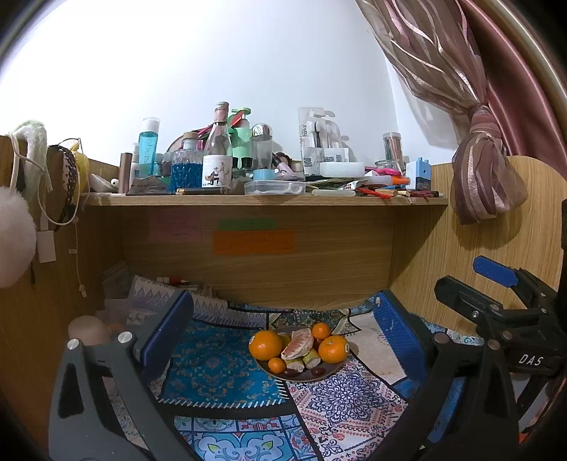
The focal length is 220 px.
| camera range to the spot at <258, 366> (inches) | 14.8 |
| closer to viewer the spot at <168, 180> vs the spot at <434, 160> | spot at <168, 180> |
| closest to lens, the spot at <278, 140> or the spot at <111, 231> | spot at <111, 231> |
